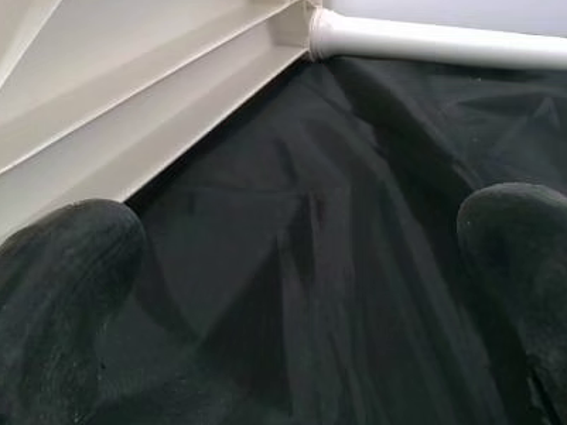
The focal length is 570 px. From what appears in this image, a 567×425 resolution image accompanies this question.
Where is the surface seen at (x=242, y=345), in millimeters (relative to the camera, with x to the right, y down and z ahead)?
(-17, 54, 241)

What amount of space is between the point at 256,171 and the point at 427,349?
0.543 feet

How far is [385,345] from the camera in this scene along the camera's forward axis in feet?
0.802

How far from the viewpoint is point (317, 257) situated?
11.42 inches

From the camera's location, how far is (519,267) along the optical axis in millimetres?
85

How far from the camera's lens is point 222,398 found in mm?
219

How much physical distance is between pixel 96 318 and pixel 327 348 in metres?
0.174

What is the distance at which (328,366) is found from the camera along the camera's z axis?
23.5cm

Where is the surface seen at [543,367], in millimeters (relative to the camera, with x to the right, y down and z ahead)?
(35, 21, 81)

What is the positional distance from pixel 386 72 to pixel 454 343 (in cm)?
31.7

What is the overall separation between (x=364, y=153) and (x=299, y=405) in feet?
0.689

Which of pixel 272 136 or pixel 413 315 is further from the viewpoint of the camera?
pixel 272 136

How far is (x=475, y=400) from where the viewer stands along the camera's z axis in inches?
8.72

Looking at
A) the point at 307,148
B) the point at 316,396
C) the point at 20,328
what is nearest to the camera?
the point at 20,328

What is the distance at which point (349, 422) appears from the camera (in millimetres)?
212

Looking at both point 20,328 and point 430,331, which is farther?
point 430,331

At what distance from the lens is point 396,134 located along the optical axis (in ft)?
1.363

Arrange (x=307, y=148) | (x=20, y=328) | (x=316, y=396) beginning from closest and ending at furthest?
(x=20, y=328) < (x=316, y=396) < (x=307, y=148)

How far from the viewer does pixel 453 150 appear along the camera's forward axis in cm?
39.9

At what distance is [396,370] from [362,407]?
0.024 meters

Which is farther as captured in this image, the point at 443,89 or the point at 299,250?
the point at 443,89

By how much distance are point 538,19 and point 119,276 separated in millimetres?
506

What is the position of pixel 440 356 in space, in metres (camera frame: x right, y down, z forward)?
(0.062, 0.057, 0.239)
